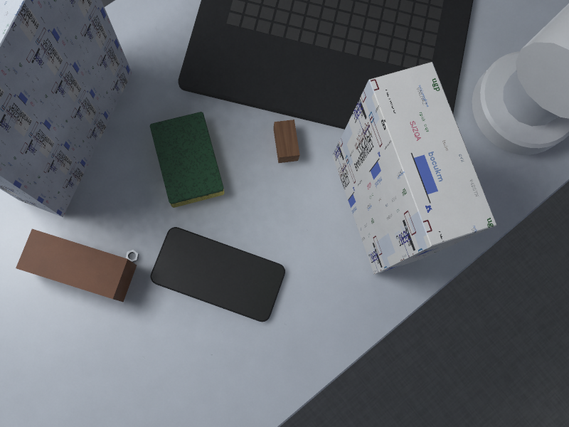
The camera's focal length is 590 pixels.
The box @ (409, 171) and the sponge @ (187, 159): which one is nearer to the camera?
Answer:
It looks like the box is nearer.
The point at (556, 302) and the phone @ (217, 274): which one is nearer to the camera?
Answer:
It looks like the phone @ (217, 274) is nearer.
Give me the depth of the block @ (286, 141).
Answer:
It's 70.3 cm away.
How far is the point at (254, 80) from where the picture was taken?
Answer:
72.9 cm or so.
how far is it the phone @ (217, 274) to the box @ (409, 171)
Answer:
About 27.9 cm apart.
